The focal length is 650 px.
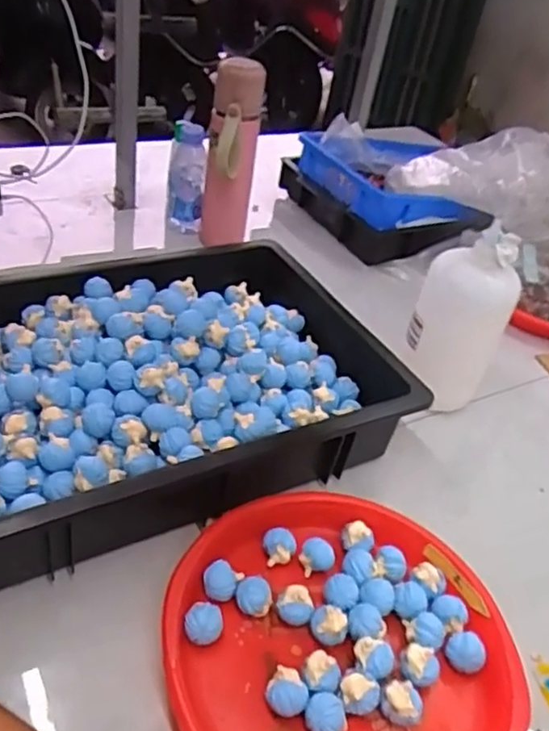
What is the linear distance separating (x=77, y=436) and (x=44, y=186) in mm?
578

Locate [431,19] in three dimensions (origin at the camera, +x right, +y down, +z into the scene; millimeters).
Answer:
(565, -1250, 2304)

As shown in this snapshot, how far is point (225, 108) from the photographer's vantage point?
79.9cm

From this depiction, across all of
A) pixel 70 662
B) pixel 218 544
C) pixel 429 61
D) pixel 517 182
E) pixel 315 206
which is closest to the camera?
pixel 70 662

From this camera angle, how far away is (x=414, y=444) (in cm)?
69.7

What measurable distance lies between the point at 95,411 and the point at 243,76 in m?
0.479

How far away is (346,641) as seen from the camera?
49.2cm

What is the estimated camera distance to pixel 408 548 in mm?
556

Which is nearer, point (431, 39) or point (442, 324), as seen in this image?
point (442, 324)

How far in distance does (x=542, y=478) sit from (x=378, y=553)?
0.772ft

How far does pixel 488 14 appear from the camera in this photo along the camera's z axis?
2.200 m

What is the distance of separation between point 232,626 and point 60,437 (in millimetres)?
203

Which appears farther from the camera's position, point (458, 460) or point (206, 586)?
point (458, 460)

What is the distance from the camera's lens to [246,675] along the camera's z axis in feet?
1.543

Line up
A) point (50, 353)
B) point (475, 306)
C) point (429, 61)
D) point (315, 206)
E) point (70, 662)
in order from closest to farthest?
point (70, 662), point (50, 353), point (475, 306), point (315, 206), point (429, 61)

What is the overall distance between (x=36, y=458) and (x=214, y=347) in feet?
0.636

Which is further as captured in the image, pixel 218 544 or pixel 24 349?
pixel 24 349

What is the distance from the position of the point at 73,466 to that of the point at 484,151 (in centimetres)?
86.5

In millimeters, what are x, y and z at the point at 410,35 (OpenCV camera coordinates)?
(506, -1232, 2383)

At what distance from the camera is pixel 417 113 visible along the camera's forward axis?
247.5 cm

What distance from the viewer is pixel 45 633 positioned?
486 mm

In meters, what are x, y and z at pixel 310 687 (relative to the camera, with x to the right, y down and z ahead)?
(0.024, 0.219, 0.451)

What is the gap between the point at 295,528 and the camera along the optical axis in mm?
571
